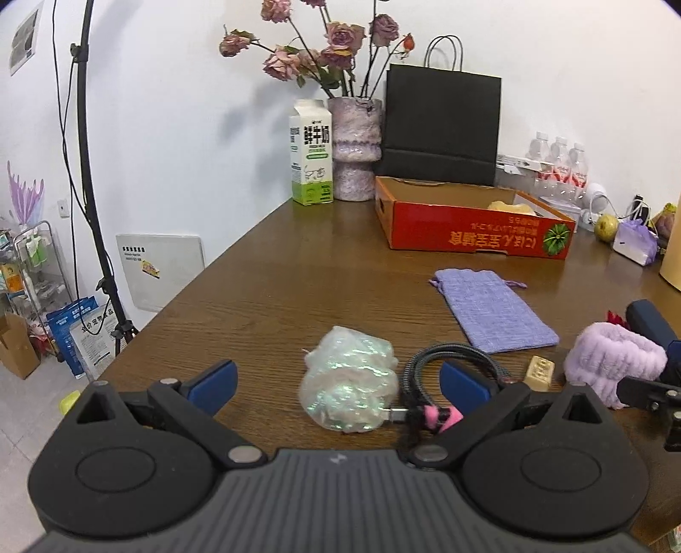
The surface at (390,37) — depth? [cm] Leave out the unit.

46.9

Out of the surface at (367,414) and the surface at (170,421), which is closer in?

surface at (170,421)

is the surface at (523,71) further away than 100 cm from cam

no

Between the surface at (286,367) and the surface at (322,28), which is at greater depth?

surface at (322,28)

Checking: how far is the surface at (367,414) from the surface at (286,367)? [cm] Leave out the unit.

9.3

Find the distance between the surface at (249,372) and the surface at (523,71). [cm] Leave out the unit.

87.8

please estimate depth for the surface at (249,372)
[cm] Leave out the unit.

23.2

